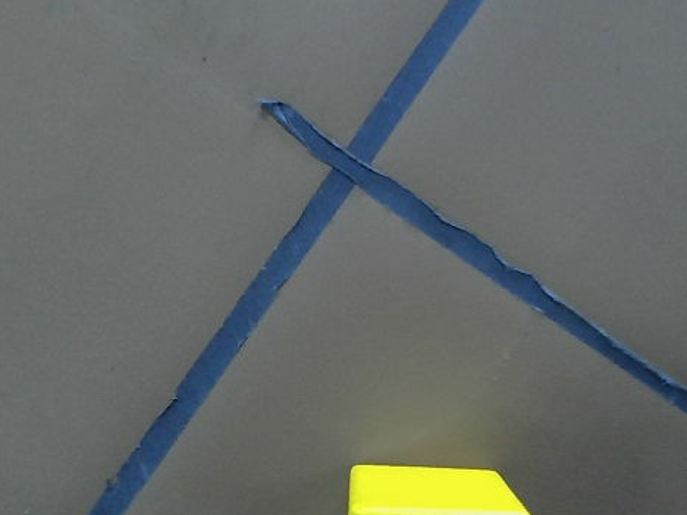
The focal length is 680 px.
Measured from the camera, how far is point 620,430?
0.23 m

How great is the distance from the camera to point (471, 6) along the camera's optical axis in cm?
23.7

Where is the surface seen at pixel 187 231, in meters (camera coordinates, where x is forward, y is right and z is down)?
(0.235, -0.053, -0.009)

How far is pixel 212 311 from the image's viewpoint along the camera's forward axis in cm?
23.3

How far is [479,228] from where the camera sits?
0.23 metres

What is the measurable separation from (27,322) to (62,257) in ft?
0.08

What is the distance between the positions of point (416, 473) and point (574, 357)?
6.7 centimetres

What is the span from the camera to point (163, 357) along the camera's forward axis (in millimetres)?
233

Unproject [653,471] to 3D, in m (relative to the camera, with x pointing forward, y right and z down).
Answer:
(0.227, 0.106, 0.073)

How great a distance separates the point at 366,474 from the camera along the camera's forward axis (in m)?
0.22

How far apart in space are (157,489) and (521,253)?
0.15 m

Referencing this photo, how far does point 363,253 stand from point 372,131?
0.04m

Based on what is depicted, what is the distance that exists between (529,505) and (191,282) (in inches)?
5.40

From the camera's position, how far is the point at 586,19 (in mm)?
236

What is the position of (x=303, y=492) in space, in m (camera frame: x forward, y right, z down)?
(0.229, -0.014, 0.079)

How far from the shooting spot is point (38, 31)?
240mm

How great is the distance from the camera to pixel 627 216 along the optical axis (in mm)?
232

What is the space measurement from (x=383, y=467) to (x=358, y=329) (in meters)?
0.05
